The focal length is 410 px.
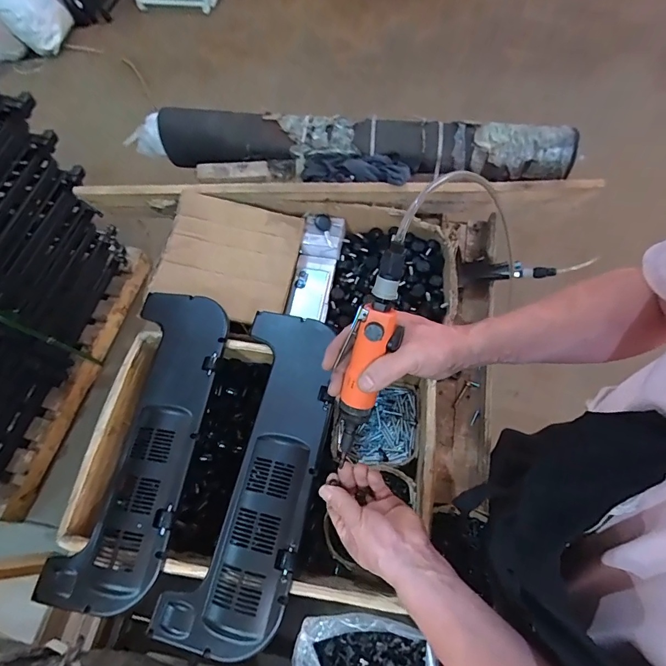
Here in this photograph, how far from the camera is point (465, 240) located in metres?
1.03

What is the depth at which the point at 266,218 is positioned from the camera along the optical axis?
0.86 meters

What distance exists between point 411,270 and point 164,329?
49.0cm

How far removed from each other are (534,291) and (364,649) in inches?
29.47

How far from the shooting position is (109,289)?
1.73m

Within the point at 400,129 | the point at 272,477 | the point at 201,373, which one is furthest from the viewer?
the point at 400,129

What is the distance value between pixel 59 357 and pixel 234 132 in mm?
1025

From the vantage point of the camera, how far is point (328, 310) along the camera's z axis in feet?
2.76

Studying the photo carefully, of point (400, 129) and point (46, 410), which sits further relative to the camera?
point (46, 410)

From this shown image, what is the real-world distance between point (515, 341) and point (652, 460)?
18.7cm

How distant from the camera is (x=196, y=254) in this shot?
2.693 ft

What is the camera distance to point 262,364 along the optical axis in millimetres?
780

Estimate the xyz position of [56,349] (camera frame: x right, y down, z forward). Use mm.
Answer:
(-945, 55, 1390)

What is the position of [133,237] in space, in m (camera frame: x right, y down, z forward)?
(-0.965, -0.462, 1.970)

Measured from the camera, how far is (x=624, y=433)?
31.6 cm

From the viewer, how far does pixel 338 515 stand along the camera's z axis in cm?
51.5

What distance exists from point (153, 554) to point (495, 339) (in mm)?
527

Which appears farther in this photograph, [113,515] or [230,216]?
[230,216]

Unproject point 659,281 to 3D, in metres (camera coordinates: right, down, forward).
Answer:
(0.287, -0.046, 0.358)

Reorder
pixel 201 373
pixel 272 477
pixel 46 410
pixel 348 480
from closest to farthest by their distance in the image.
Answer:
pixel 348 480
pixel 272 477
pixel 201 373
pixel 46 410

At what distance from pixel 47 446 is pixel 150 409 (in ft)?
3.75

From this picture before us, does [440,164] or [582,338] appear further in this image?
[440,164]

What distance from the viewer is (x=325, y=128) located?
2.964ft
